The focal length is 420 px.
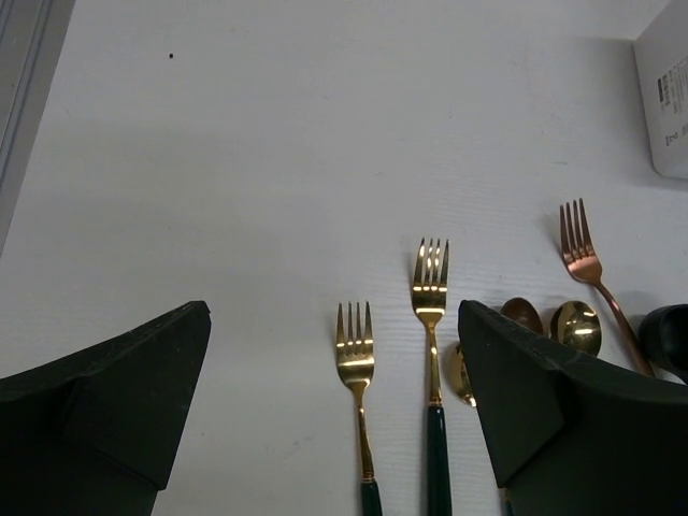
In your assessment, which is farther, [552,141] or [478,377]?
[552,141]

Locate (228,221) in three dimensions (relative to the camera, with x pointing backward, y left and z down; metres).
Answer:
(-0.292, 0.083, -0.029)

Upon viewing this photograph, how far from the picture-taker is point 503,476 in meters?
0.109

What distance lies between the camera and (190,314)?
0.444ft

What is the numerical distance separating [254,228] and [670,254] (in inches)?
12.44

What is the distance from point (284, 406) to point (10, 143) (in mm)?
285

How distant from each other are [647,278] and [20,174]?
0.470 meters

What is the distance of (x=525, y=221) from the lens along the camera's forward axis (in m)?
0.316

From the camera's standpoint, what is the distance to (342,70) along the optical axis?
0.340 meters

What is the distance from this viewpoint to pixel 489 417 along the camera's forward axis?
0.392 ft

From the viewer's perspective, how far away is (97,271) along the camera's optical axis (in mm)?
273

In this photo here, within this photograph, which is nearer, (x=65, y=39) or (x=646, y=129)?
(x=65, y=39)

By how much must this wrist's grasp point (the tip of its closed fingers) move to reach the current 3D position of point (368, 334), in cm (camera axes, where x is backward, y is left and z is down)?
(-12.5, -2.0, 3.0)

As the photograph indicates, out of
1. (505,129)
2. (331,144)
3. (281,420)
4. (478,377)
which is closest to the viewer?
(478,377)

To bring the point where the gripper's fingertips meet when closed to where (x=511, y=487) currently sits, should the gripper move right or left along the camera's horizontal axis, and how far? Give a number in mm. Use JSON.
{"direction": "right", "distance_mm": 47}

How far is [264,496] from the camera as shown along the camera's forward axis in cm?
24.5

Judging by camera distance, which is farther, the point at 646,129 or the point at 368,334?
the point at 646,129

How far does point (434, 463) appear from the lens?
0.256m

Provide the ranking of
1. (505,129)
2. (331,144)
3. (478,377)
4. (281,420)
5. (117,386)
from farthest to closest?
(505,129) → (331,144) → (281,420) → (478,377) → (117,386)

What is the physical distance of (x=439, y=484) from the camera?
0.252 meters

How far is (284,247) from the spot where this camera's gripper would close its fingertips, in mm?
149

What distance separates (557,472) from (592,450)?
0.051 ft

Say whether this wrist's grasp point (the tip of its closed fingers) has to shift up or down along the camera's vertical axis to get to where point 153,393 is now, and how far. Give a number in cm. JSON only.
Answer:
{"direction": "down", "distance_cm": 1.8}

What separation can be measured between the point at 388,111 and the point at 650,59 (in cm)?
23.2

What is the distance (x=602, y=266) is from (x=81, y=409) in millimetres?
337

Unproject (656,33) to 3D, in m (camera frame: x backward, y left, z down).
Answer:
(-0.352, -0.261, -0.194)

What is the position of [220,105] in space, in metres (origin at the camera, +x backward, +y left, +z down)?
(-0.319, 0.096, -0.120)
